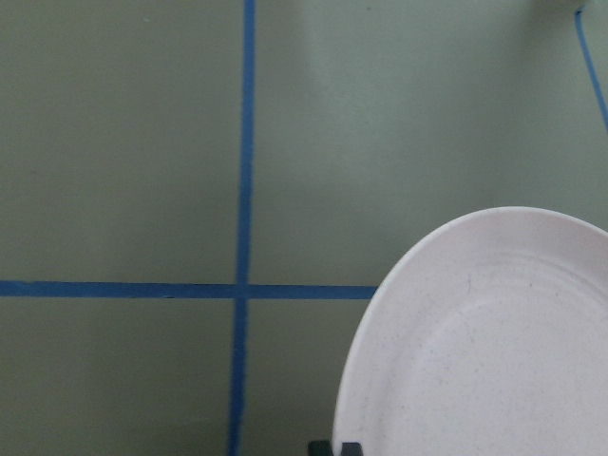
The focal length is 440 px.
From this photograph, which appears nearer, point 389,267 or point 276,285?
point 276,285

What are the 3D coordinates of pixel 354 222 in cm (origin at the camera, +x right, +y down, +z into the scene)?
(4.0, -0.6, 35.5)

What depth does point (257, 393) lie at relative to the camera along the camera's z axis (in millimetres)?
294

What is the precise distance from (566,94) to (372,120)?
0.800ft

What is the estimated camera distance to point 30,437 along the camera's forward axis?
0.828 ft

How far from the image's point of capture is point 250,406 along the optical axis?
29.0 cm

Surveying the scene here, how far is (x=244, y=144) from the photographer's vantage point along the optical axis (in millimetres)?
350

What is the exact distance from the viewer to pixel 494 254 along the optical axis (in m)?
0.22

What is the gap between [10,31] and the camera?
0.33 metres

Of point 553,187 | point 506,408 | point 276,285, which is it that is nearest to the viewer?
point 506,408

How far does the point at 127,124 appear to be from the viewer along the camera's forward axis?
32.8 cm

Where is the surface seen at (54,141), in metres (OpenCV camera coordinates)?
(-0.175, -0.063, 0.310)

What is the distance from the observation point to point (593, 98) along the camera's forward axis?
0.49m

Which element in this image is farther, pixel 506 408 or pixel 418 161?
pixel 418 161

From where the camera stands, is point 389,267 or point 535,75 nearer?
point 389,267

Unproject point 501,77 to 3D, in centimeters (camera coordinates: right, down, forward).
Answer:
(20.4, -15.9, 45.8)

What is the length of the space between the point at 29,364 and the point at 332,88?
30.8cm

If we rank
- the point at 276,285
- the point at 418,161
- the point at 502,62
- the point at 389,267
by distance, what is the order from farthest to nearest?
the point at 502,62, the point at 418,161, the point at 389,267, the point at 276,285

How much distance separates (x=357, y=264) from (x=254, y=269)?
0.08 metres

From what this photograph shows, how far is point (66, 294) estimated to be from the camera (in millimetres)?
281

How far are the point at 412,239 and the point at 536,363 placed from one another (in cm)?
15.9

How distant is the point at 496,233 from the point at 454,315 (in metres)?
0.05

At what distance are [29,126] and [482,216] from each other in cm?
30.1
